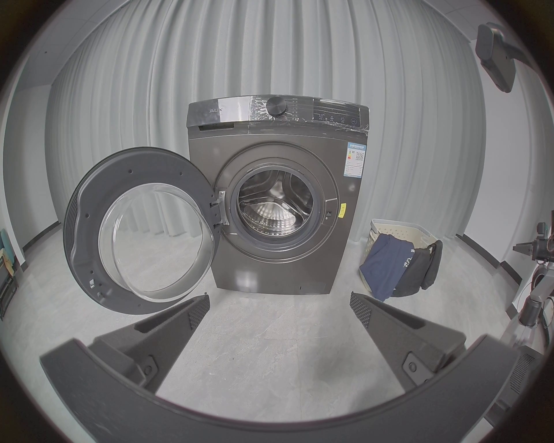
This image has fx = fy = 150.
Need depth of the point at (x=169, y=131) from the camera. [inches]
32.8 inches
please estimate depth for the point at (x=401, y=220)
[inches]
45.4 inches
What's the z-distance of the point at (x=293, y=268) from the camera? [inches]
24.7 inches
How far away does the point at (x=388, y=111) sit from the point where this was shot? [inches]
30.4 inches
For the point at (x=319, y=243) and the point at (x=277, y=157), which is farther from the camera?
The point at (x=319, y=243)
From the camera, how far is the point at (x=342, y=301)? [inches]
26.7 inches
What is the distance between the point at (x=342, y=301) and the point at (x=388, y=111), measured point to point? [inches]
51.4 inches
